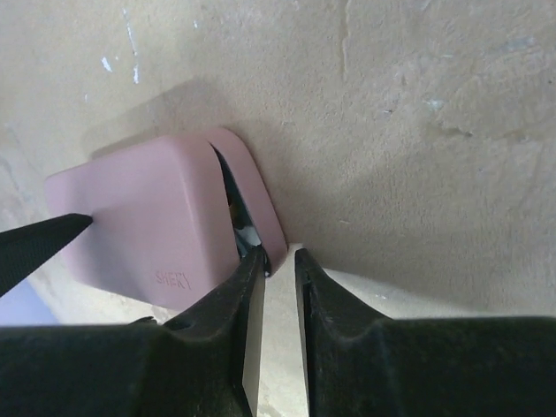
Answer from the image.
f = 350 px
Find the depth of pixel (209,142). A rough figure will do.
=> Depth: 12 centimetres.
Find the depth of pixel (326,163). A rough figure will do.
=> Depth: 12 centimetres.
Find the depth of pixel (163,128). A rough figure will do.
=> Depth: 16 centimetres.
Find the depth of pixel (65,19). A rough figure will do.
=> Depth: 17 centimetres.
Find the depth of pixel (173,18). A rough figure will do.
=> Depth: 13 centimetres.
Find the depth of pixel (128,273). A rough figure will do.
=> Depth: 16 centimetres.
